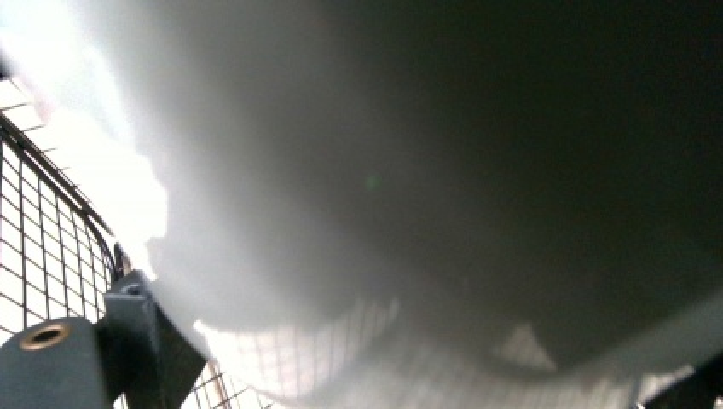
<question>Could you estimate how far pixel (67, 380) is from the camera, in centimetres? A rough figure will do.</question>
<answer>About 6 centimetres</answer>
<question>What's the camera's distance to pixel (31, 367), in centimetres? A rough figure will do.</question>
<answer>About 6 centimetres</answer>
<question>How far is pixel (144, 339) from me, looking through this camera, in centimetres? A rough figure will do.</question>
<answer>About 7 centimetres</answer>
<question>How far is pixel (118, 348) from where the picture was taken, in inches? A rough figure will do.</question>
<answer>About 3 inches</answer>
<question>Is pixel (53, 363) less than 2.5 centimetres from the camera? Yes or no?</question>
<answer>No</answer>
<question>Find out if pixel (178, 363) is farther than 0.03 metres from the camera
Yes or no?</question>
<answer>Yes</answer>
